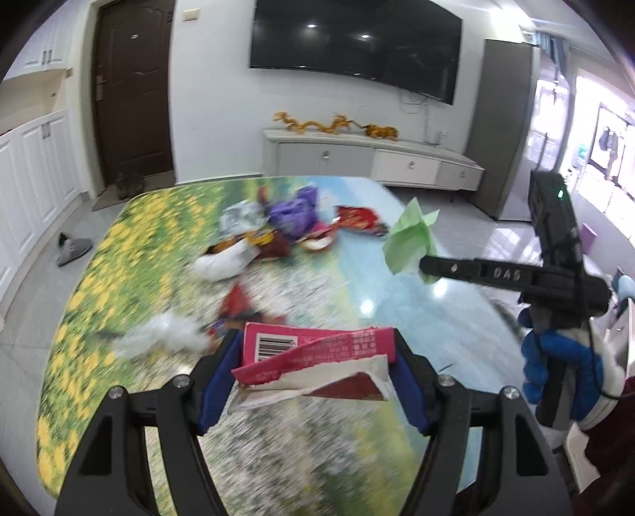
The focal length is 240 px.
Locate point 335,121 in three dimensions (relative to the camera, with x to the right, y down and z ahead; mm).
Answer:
(129, -914, 1327)

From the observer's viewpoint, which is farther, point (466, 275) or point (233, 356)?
point (466, 275)

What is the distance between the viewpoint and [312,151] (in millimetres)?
1242

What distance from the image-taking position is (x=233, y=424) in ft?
0.50

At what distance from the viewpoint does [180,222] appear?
1.171ft

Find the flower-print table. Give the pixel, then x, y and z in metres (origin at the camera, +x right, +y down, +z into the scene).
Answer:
(119, 254), at (-0.298, -0.020, 0.285)

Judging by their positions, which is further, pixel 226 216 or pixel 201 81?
pixel 201 81

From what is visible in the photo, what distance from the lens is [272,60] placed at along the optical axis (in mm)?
997

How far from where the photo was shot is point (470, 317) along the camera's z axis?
10.08 inches

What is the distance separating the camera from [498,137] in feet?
4.60

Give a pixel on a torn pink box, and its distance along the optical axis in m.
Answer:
[318, 349], 0.089 m

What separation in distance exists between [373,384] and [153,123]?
234.2 cm

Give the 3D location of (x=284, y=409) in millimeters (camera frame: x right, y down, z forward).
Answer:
(-23, 112, 168)

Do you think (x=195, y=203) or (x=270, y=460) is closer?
(x=270, y=460)

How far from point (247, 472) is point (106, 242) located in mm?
405

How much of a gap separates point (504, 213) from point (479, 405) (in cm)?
230.2

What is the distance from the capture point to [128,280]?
0.821 ft

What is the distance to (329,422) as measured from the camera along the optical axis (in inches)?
6.41

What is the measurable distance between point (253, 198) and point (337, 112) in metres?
1.33
